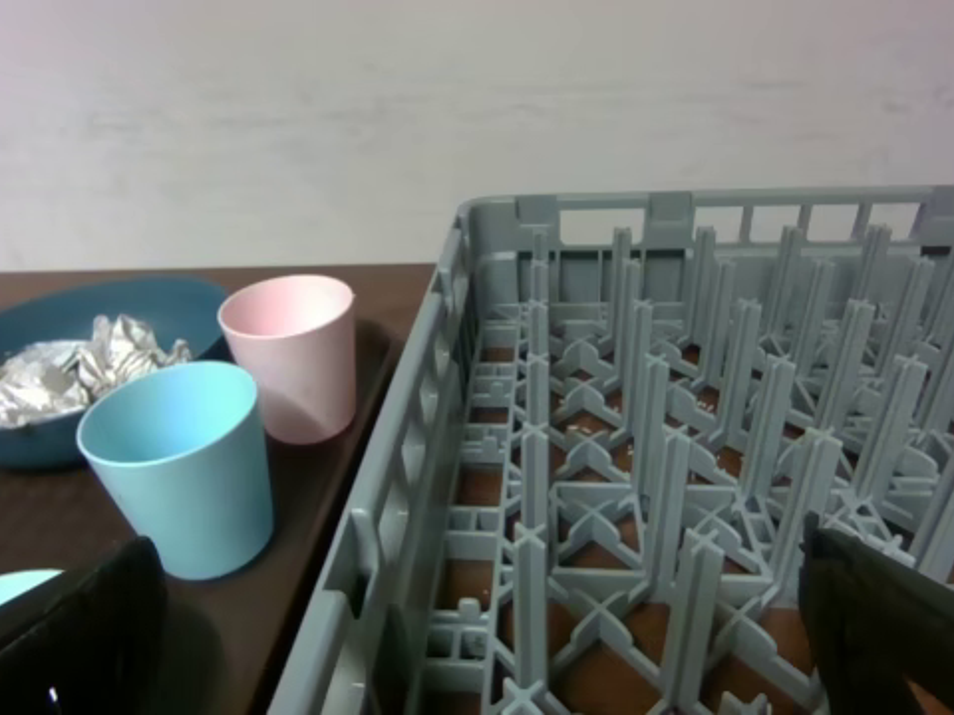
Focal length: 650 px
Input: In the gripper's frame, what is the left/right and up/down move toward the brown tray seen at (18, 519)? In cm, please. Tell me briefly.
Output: Move 24.6 centimetres left and 15.5 centimetres down.
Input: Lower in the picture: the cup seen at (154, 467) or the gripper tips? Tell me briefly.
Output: In the picture, the gripper tips appear lower than the cup seen at (154, 467).
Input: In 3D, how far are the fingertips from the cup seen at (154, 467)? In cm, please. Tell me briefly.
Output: Around 20.1 centimetres to the cup seen at (154, 467).
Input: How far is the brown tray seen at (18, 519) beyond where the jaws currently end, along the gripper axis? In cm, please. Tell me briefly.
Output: Still 20.5 centimetres.
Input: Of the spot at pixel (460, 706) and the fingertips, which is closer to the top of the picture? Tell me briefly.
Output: The fingertips are closer to the top edge than the spot at pixel (460, 706).
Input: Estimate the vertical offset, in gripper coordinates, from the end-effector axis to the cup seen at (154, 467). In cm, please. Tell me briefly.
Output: The gripper should go 7.5 centimetres down.
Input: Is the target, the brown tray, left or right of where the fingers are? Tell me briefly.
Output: Left, that's it.
